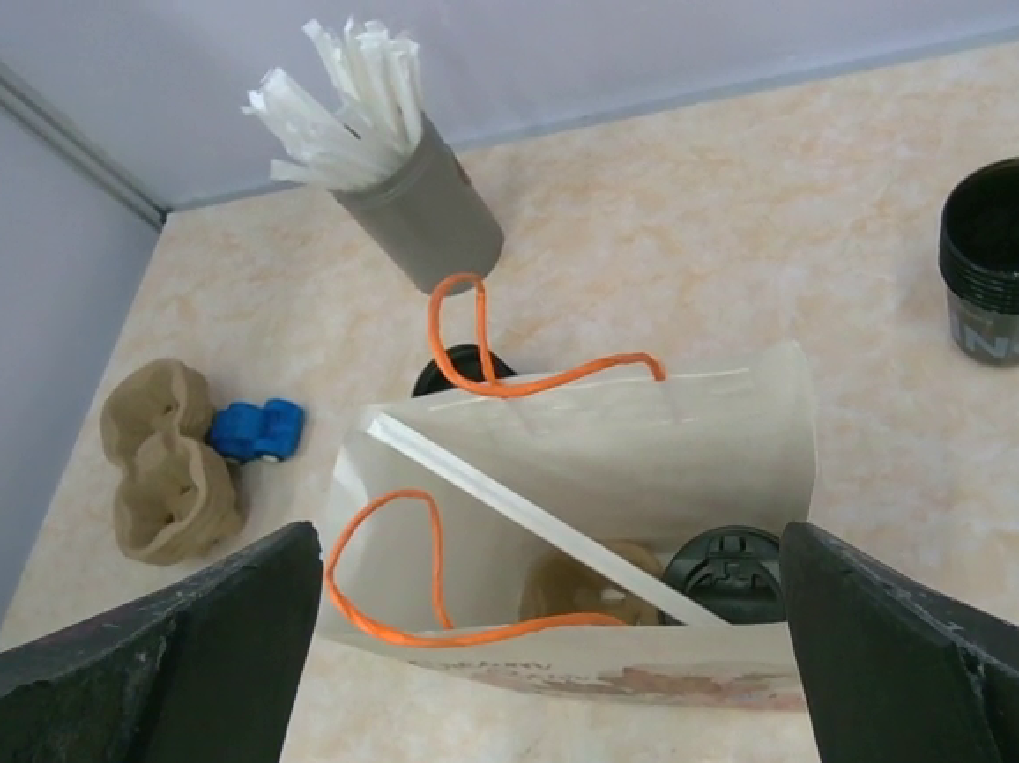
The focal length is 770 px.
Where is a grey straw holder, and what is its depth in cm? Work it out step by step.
Position in the image: (422, 212)
Endpoints: (386, 253), (471, 184)
Span in the image = sqrt((471 - 386)**2 + (253 - 184)**2) = 109 px
Real span ~ 10.1 cm
Depth = focal length * real span / span in the image = 770 * 10.1 / 109 = 71.3 cm
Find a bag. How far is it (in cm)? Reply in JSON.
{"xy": [623, 457], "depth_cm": 40.1}
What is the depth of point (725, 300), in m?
0.65
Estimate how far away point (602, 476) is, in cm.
42.4
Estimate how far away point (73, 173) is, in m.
0.95
